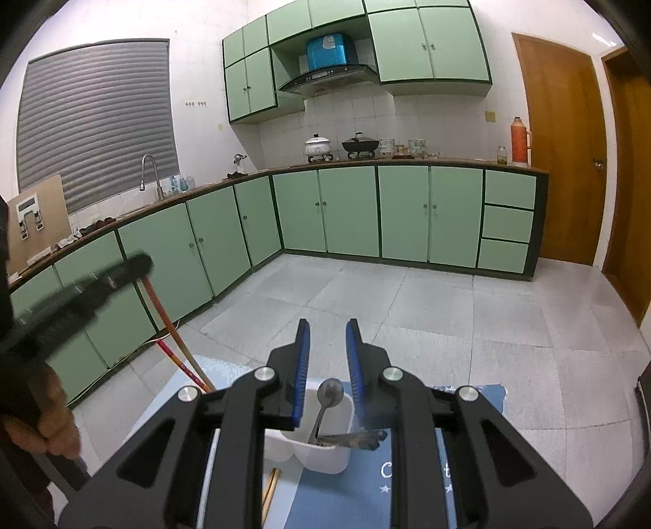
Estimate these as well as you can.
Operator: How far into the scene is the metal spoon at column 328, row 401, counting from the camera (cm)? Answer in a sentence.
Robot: I'd say 24 cm.
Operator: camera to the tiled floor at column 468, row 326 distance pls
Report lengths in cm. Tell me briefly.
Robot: Looks like 114 cm.
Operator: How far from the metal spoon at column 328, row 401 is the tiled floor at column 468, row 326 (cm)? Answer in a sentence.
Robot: It comes to 118 cm.
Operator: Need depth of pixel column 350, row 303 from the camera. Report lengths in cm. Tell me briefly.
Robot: Depth: 149 cm.
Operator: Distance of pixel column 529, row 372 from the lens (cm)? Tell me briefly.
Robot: Somewhere near 77 cm.
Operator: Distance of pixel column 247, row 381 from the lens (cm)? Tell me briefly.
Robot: Around 7 cm.
